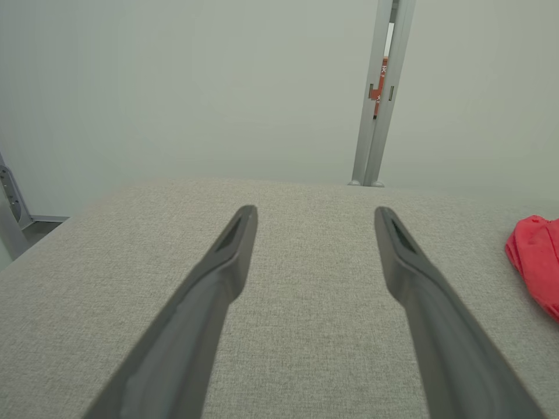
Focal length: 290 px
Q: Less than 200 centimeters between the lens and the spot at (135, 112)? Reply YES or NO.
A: YES
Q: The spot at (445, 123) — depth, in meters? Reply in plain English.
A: From where the picture was taken, the spot at (445, 123) is about 0.694 meters away.
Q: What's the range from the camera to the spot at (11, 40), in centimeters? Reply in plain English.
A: The depth of the spot at (11, 40) is 67.5 centimeters.
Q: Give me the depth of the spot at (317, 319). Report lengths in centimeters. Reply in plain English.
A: Looking through the camera, the spot at (317, 319) is about 24.0 centimeters away.
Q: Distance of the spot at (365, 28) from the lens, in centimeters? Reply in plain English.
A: In this image, the depth of the spot at (365, 28) is roughly 60.8 centimeters.
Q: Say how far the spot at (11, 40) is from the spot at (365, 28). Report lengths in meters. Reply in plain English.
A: The direct distance between the spot at (11, 40) and the spot at (365, 28) works out to 0.828 meters.
